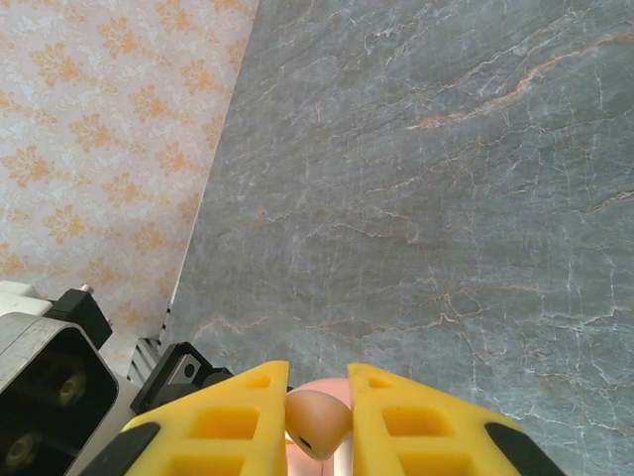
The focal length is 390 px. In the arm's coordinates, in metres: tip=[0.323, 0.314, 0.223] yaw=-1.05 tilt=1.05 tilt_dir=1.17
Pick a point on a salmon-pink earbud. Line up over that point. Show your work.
Salmon-pink earbud: pixel (318, 418)
Spot straight below the gripper: (325, 380)
Offset right in the picture ≈ 0.000 m
Offset up in the picture ≈ -0.008 m
Picture right, in the arm's axes = (cos(yaw), sin(yaw)) = (cos(-1.05), sin(-1.05)) = (0.498, -0.867)
Picture up, in the arm's axes = (-sin(yaw), cos(yaw)) = (0.867, 0.498)
Move = offset right × picture right + offset up × picture up = 0.000 × (0.498, -0.867) + (-0.008) × (0.867, 0.498) = (-0.007, -0.004) m
Target = tip + move = (0.323, 0.314) + (-0.007, -0.004) = (0.316, 0.310) m
Length of the move = √((-0.007)² + (-0.004)²) = 0.008 m
Already lined up (within 0.02 m)? 0.008 < 0.02, so yes
